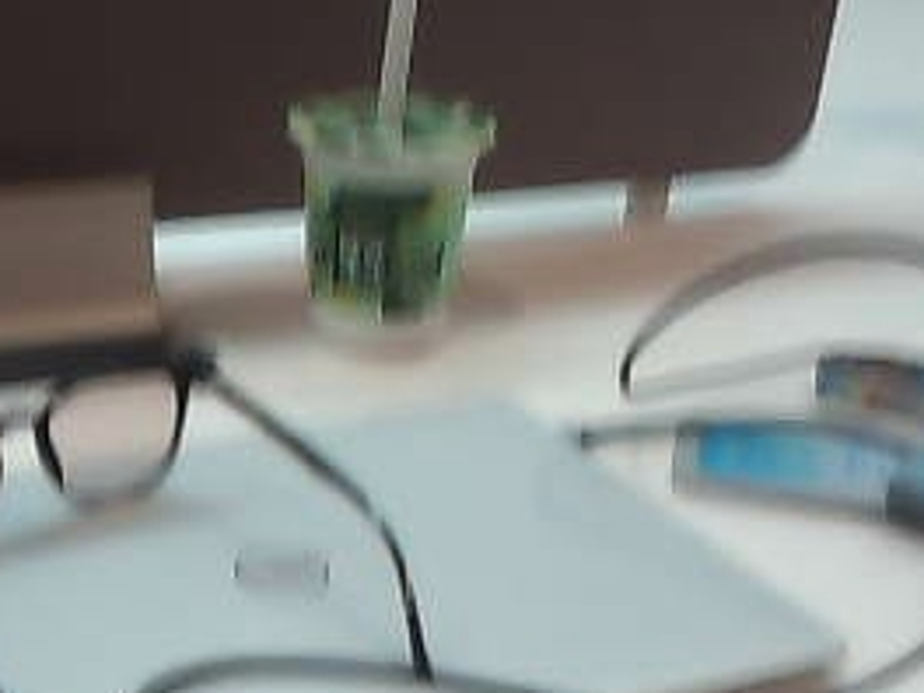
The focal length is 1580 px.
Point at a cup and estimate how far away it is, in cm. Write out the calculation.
Position in the image: (390, 190)
Endpoints: (390, 131), (390, 330)
Span in the image = 330 - 131 = 199 px
Physical span ≈ 8.7 cm
Distance from the camera = focal length · physical span / span in the image = 1580 · 8.7 / 199 = 69.1 cm
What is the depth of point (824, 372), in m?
0.69
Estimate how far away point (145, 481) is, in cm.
56.3
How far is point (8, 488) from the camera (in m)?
0.56
